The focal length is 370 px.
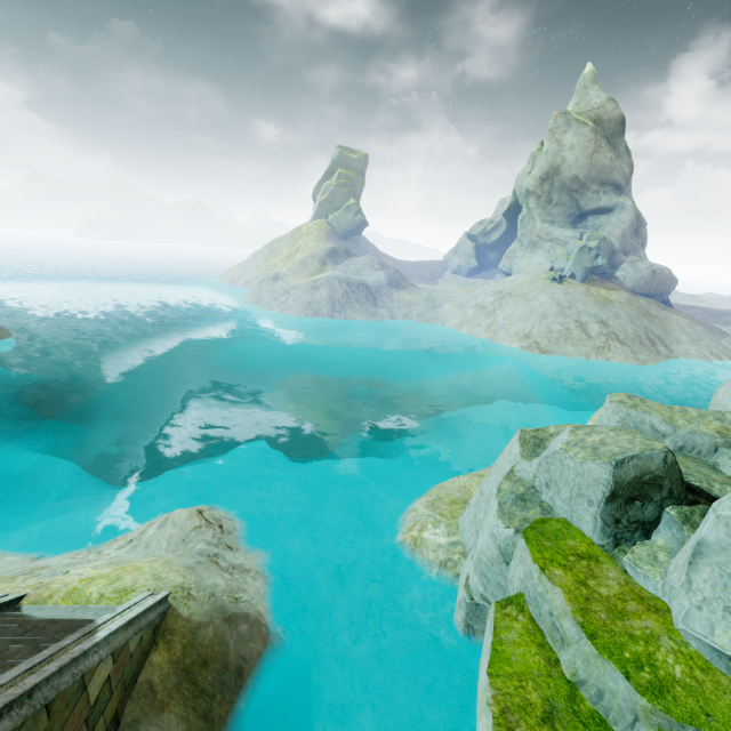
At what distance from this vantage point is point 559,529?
6984mm

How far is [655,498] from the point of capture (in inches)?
267

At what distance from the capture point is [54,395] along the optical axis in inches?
1178

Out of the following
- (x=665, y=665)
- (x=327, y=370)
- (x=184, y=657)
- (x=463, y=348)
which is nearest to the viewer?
(x=665, y=665)

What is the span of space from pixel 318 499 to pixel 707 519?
33.7 feet

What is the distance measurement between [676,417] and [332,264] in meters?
45.7

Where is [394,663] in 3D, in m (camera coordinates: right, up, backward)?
(0.65, -6.64, -8.16)

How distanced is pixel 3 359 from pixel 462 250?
228 feet

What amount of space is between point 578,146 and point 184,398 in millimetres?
56122

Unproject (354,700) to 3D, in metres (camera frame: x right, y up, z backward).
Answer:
(-0.22, -6.80, -7.42)

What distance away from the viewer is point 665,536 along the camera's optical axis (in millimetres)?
6656

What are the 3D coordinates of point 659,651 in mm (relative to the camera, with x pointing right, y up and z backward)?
(3957, -3850, -4918)

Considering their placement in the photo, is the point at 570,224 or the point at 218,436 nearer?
the point at 218,436

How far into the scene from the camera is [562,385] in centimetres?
3138

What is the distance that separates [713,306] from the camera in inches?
2680

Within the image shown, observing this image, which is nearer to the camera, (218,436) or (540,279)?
(218,436)

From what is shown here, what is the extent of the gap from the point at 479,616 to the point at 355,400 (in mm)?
23693

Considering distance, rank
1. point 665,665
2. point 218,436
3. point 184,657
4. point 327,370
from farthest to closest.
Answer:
point 327,370 > point 218,436 > point 184,657 > point 665,665

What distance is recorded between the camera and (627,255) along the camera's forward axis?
146 feet

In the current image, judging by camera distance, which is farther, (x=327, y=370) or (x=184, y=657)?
(x=327, y=370)

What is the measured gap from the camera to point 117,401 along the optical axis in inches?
1296

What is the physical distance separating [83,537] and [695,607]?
45.7 ft

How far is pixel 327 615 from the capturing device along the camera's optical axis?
909 cm
